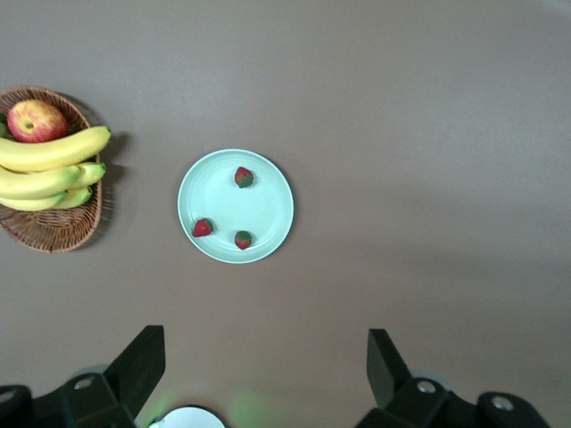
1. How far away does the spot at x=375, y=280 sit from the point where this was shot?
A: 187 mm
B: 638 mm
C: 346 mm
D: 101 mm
B
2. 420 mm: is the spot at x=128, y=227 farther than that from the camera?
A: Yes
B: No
A
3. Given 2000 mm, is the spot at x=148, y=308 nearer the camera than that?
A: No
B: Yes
B
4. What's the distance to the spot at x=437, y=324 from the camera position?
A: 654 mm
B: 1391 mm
A
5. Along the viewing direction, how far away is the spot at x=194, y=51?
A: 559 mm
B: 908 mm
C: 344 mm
A
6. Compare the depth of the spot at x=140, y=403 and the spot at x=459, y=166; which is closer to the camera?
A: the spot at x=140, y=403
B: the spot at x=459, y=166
A
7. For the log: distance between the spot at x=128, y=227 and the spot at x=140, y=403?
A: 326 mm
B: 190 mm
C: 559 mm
C
